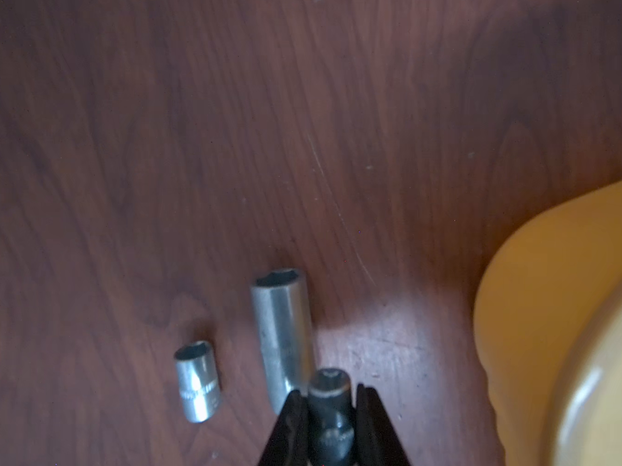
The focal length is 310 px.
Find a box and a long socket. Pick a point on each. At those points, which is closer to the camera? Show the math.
Box: at (569, 296), depth ≈ 7.0 cm
Long socket: at (283, 335), depth ≈ 11.0 cm
Depths: 7.0 < 11.0
Answer: box
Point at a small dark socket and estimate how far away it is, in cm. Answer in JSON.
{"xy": [329, 420], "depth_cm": 8.4}
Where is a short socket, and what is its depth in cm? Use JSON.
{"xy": [197, 382], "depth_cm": 11.6}
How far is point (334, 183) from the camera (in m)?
0.116
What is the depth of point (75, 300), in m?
0.124
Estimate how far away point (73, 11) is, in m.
0.107
